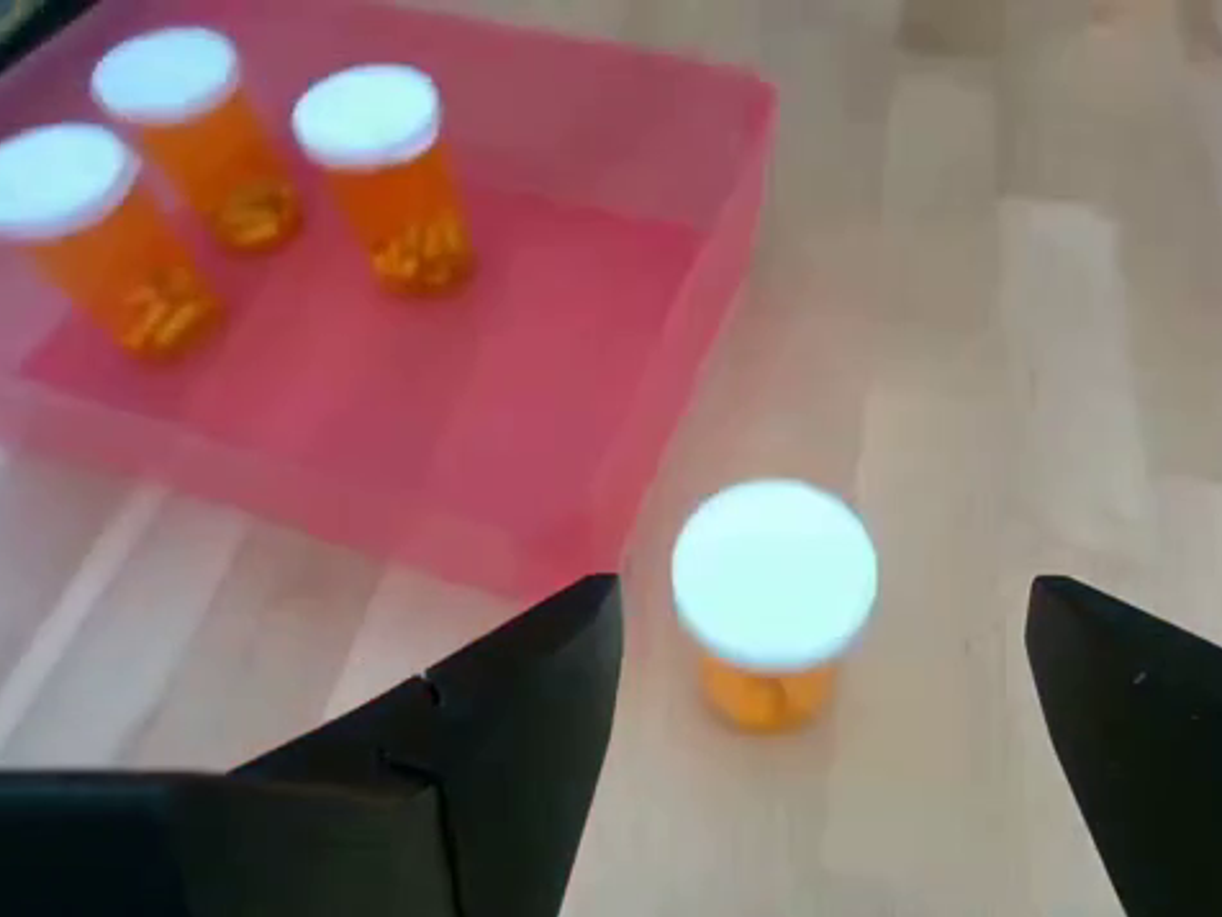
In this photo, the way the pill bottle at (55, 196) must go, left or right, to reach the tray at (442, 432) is right.
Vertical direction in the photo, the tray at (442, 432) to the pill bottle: up.
